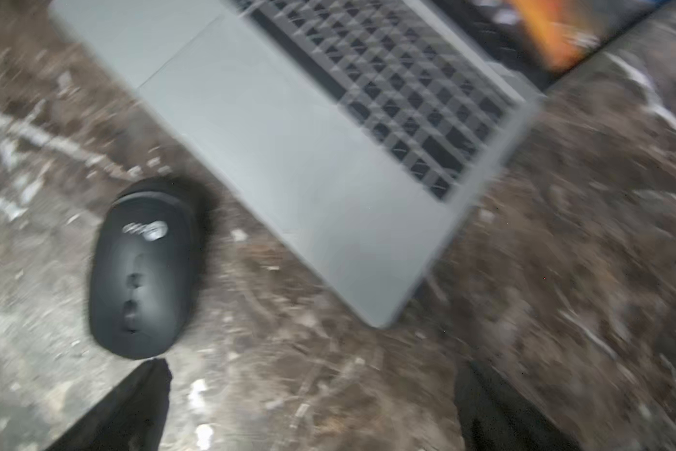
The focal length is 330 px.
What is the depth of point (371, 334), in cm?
22.0
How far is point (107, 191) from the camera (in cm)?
21.7
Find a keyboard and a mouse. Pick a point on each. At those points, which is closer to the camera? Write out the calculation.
Keyboard: pixel (379, 61), depth ≈ 25.7 cm
Mouse: pixel (147, 261), depth ≈ 18.8 cm
Comparison: 18.8 < 25.7
Answer: mouse
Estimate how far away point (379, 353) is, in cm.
21.8
